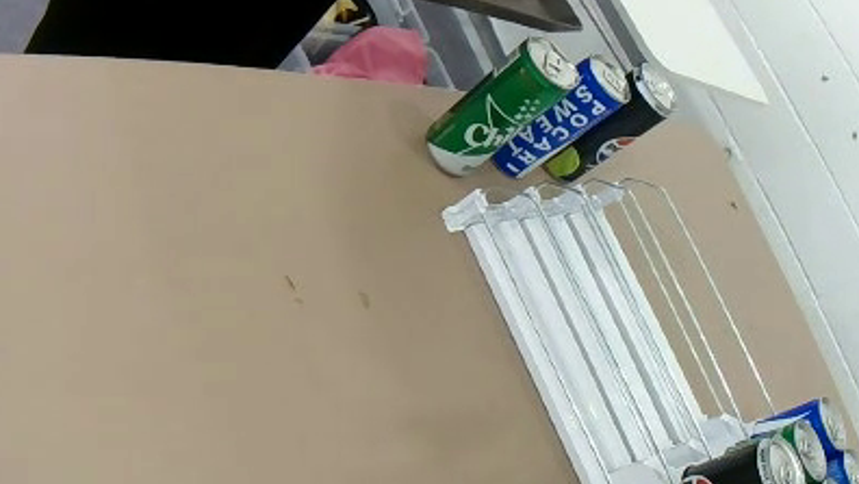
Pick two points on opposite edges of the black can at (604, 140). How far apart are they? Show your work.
Actual span: about 14.0 cm
Endpoints: (566, 181), (665, 77)
Span in the image = sqrt((665 - 566)^2 + (181 - 77)^2) = 144 px
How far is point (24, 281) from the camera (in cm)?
34.7
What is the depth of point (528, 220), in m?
0.684
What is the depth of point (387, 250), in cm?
55.2
